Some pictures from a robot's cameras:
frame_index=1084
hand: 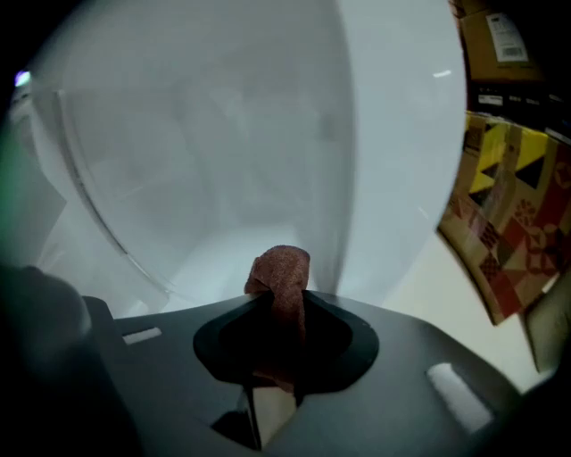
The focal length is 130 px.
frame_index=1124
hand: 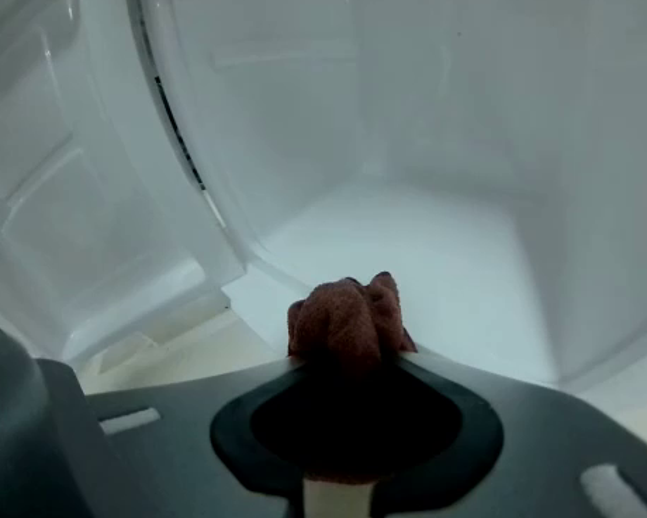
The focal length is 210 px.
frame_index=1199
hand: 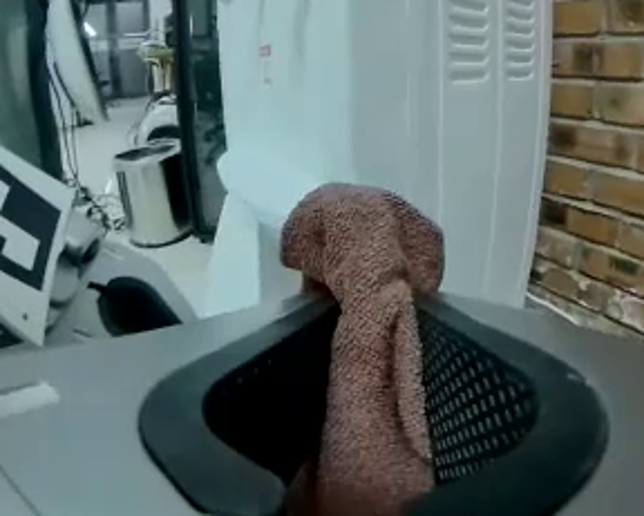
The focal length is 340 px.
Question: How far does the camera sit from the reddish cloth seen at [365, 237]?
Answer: about 10.4 cm

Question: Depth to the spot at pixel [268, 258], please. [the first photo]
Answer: about 10.6 cm

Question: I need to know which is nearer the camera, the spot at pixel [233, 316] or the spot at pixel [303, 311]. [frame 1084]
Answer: the spot at pixel [233, 316]

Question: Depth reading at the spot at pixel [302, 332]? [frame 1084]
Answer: about 8.6 cm

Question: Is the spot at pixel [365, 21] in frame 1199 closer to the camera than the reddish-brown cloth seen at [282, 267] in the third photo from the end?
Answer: no

